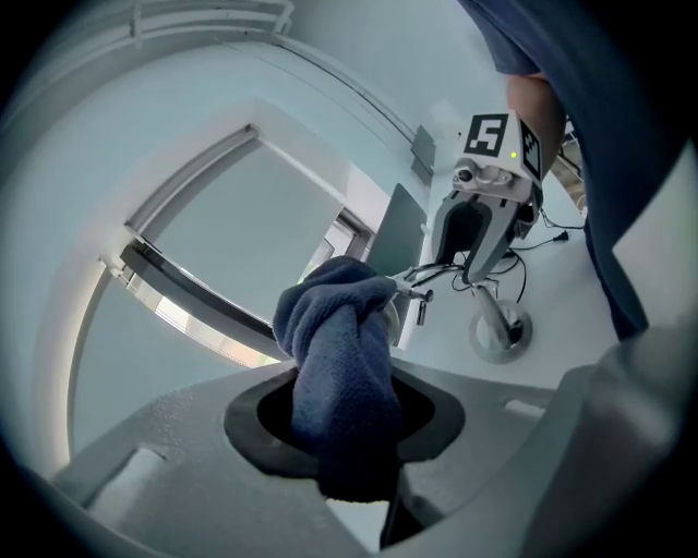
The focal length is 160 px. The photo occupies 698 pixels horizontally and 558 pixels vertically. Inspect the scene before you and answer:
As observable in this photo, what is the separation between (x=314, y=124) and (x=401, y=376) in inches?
38.42

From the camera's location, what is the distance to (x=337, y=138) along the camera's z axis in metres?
0.679

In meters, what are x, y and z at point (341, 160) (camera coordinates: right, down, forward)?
(-0.028, -0.540, 0.671)

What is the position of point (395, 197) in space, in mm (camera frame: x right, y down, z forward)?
(194, -325, 624)

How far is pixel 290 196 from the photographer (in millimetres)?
692

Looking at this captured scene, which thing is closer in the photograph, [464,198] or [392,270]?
[464,198]

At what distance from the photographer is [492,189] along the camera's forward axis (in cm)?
13.1

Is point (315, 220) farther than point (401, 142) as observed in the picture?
No

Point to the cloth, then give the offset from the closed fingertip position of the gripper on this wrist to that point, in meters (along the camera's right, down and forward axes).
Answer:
[336,350], offset (-0.013, -0.019, -0.038)

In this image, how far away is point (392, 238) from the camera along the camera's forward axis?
564mm

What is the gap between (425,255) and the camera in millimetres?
646

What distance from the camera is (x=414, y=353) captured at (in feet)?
1.486

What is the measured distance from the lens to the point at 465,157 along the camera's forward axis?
0.138m

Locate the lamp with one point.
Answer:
(501, 328)

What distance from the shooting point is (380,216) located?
85.9 centimetres

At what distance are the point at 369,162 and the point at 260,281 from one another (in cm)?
78.6

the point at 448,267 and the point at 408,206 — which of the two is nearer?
the point at 448,267

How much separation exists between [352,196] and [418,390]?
2.896 feet

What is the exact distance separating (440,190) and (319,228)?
719mm
